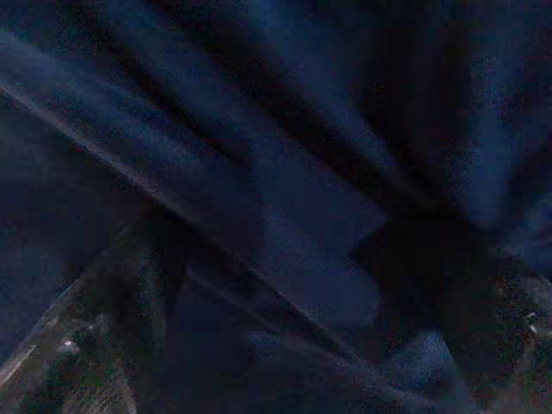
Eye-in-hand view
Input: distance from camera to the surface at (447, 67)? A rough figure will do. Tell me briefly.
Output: The range from the camera to the surface at (447, 67) is 7 cm.
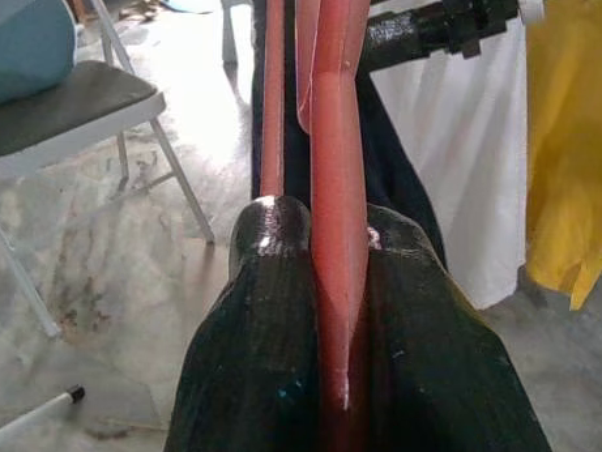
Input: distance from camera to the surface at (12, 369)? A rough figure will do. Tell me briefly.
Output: The range from the camera to the surface at (12, 369) is 99 cm.
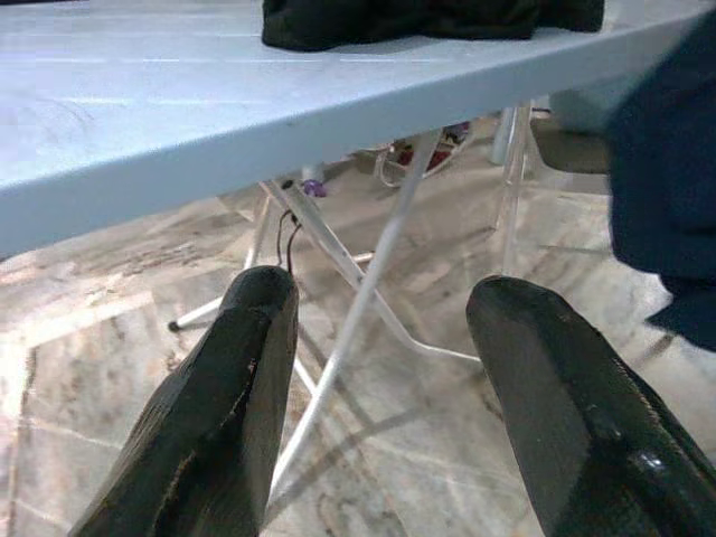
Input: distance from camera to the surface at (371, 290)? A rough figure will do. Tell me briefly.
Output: The range from the camera to the surface at (371, 290) is 72 cm.
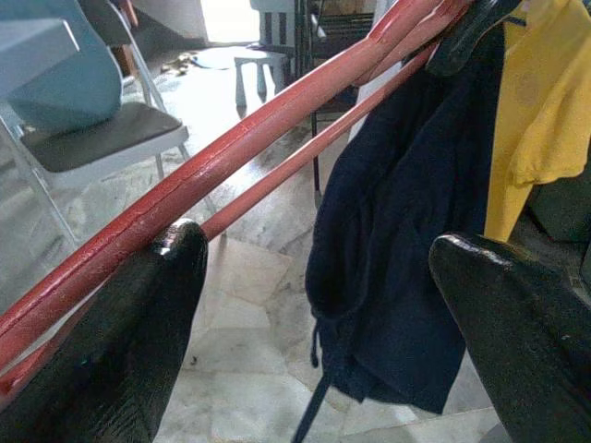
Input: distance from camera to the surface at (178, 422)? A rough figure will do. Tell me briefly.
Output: The range from the camera to the surface at (178, 422) is 80 cm.
